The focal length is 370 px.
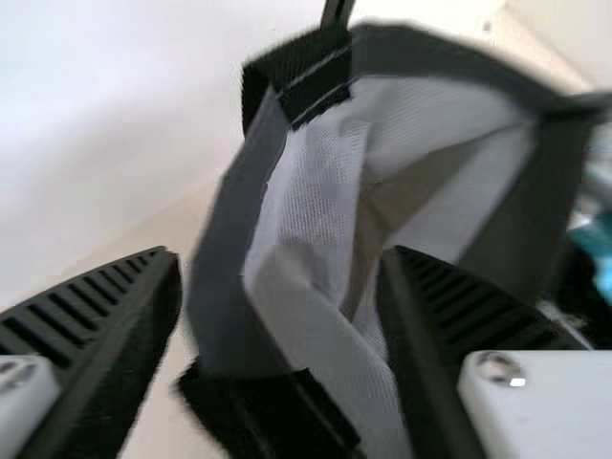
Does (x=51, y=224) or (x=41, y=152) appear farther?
(x=51, y=224)

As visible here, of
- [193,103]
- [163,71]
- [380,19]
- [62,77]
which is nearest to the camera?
[62,77]

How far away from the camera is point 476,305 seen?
0.089m

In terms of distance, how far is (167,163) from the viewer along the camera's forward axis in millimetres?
328

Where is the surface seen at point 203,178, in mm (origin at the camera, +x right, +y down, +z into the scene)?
(-108, -48, 394)

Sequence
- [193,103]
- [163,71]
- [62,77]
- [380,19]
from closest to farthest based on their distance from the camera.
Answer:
[62,77], [163,71], [193,103], [380,19]

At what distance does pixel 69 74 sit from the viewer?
0.199 m

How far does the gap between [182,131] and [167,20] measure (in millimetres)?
104

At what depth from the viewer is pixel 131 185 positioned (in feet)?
1.039

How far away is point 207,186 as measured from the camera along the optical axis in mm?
408

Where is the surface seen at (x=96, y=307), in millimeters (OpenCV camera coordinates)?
(-50, 20, 89)

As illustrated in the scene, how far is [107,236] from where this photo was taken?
0.352m

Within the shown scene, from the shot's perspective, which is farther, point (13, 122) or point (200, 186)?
point (200, 186)

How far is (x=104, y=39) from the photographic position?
19.7cm

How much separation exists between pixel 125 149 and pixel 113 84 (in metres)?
0.063

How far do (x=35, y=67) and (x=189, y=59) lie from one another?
9.3cm

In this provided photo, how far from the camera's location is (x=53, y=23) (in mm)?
173

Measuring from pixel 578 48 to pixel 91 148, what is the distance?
74.3 centimetres

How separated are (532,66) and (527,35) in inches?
2.82

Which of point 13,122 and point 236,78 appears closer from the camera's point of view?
point 13,122

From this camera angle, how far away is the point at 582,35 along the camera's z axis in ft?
1.980

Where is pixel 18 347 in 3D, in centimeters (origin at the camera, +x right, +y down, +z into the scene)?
(-5.8, 2.5, 7.4)

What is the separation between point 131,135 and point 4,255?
132 millimetres
